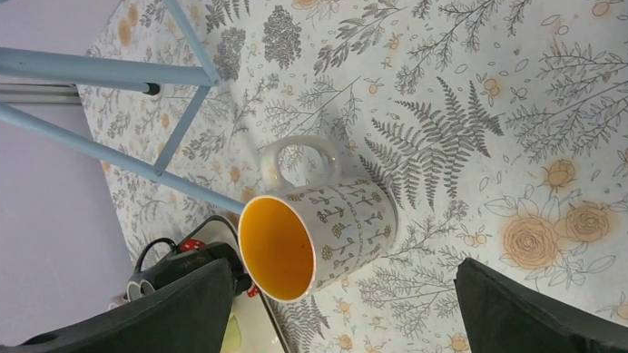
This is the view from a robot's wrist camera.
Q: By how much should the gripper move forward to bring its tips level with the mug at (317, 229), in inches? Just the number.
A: 3.8
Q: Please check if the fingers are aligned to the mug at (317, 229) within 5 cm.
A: No
